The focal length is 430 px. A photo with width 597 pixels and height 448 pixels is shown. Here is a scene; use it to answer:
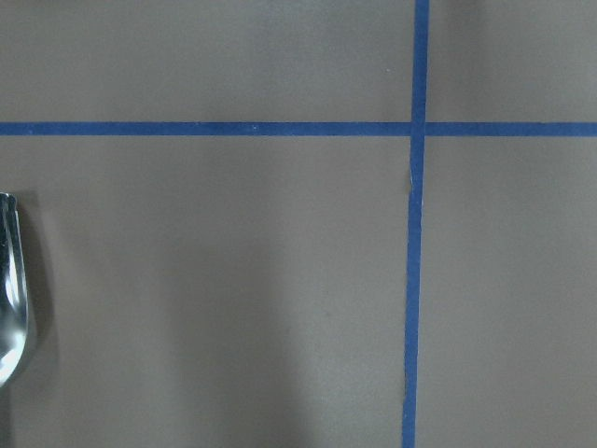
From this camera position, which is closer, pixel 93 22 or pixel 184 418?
pixel 93 22

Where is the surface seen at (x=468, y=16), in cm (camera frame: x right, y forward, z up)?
(12.0, 30.7, 14.7)

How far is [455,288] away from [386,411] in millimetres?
108

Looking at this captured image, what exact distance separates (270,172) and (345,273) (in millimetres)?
95

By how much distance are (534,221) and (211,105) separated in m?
0.253

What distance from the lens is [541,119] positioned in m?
0.310

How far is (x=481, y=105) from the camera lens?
31.1 centimetres

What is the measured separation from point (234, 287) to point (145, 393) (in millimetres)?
111

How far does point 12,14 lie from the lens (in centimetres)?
31.9

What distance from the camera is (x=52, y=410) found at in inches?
13.46

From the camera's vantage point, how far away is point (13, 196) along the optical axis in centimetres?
32.3

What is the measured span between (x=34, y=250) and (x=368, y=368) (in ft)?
0.896

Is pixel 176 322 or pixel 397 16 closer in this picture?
pixel 397 16

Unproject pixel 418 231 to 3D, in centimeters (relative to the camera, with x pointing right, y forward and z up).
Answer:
(8.8, 31.9, -0.6)

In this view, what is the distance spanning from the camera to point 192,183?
324 millimetres

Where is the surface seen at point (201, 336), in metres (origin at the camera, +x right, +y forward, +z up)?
(-0.075, 0.333, -0.088)

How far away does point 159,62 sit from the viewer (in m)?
0.318

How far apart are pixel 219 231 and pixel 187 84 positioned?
11.1 centimetres

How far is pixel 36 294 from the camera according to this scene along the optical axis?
0.335 meters

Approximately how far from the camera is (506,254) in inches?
12.53

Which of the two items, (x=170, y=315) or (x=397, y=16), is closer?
(x=397, y=16)
